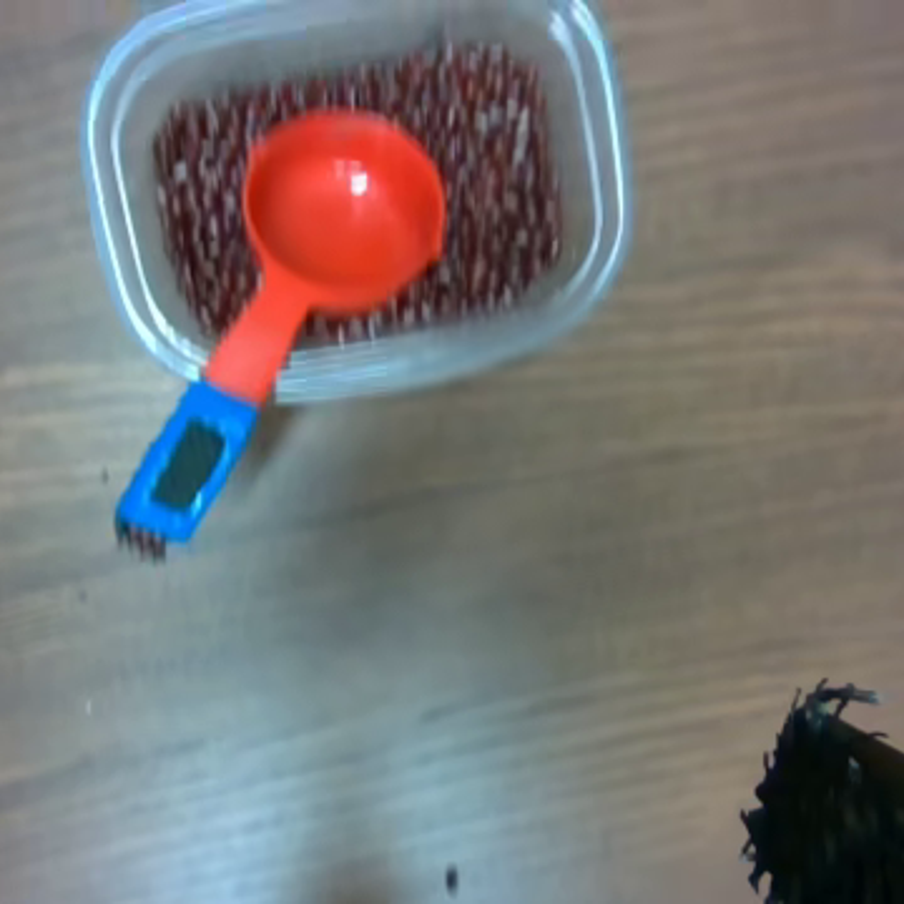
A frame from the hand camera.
I'm trying to aim at the container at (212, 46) — tell me the sideways and up/down shift. (Unit: mm) Number only. Count right and up as positive.
(-51, 79)
Compute the lateral displacement of the orange scoop from the center of the fingertips. (Unit: mm) Number only. Count right as positive.
-13
Tell me the along-axis distance from the gripper's tips to the orange scoop. (Unit: mm) Number only.
211
What is the distance between the camera and the container? (Unit: mm) Number only.
240
